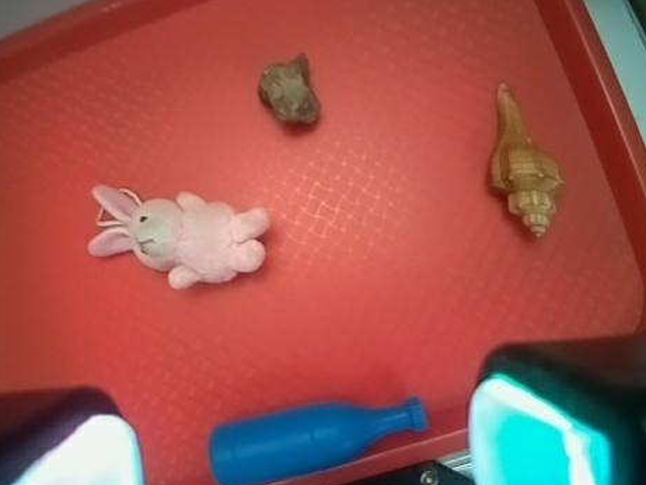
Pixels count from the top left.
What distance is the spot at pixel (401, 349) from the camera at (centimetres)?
~24.7 cm
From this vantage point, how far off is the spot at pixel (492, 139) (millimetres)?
~255 mm
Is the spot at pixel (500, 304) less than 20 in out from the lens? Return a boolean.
true
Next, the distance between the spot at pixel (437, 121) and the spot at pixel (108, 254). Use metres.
~0.199 m
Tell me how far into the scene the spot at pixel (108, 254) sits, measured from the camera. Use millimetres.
~256 mm
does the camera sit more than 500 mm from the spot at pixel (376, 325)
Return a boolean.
false
